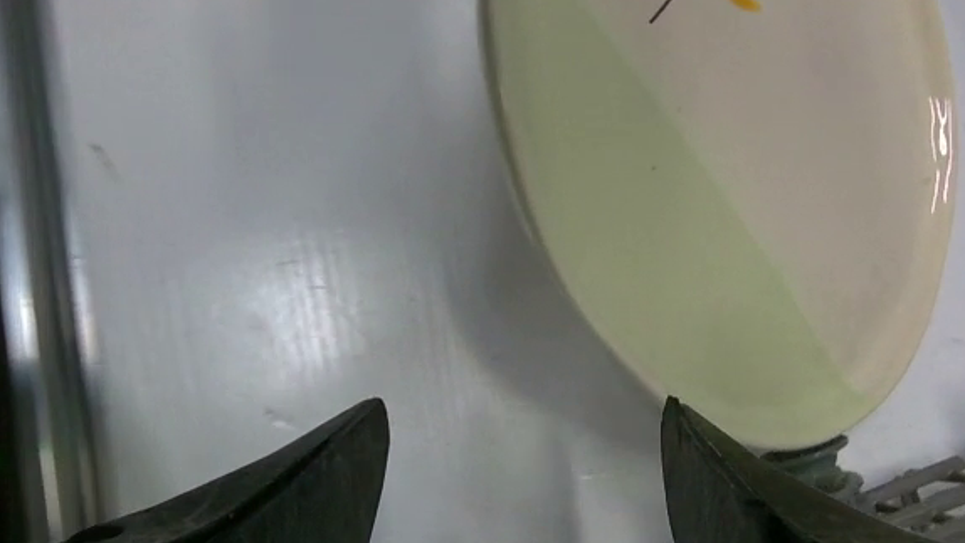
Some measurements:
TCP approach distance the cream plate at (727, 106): 0.083 metres
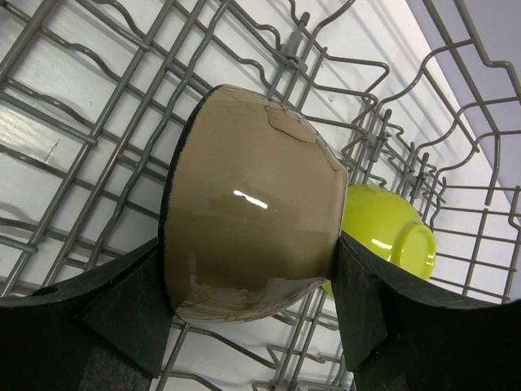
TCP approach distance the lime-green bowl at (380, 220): 0.062 metres
